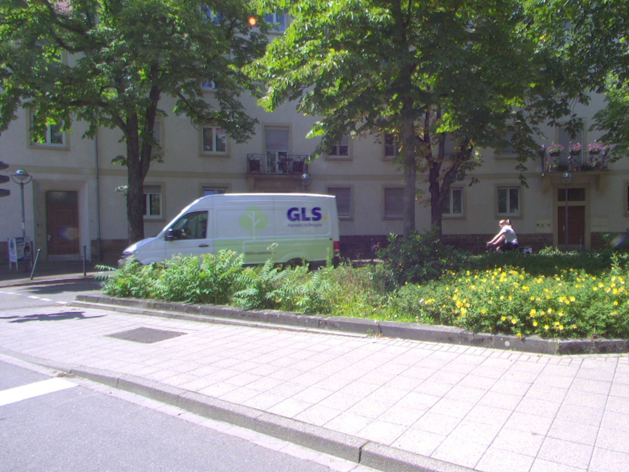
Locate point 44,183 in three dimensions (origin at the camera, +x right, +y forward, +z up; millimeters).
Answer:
(-11604, 21392, 2176)

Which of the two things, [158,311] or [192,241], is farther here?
[192,241]

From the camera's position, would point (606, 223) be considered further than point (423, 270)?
Yes

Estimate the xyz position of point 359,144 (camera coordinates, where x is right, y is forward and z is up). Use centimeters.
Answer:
(243, 2396, 464)

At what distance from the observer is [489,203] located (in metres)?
23.3

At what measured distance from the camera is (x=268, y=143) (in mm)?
23825

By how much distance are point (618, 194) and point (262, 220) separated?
18949mm

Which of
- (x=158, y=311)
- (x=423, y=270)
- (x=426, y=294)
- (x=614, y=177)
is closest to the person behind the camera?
(x=426, y=294)

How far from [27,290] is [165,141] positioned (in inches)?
424

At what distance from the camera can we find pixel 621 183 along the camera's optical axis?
21.4 m

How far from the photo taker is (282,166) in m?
22.9

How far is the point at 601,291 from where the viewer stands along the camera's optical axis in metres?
4.82

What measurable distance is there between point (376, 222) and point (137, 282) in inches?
617

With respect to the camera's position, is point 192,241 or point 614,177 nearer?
point 192,241

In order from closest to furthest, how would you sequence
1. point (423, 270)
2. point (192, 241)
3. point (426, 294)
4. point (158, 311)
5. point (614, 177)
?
point (426, 294), point (423, 270), point (158, 311), point (192, 241), point (614, 177)

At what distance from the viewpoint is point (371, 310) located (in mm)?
6887

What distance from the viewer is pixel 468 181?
23530 mm

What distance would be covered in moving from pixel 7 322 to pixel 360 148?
58.9ft

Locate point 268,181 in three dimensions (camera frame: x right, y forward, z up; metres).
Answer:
(-2.25, 23.63, 2.62)

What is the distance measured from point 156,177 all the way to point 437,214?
13280 millimetres

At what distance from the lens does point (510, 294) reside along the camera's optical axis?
5.25m

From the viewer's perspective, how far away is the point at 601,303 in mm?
4822

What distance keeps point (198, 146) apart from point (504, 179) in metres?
15.6
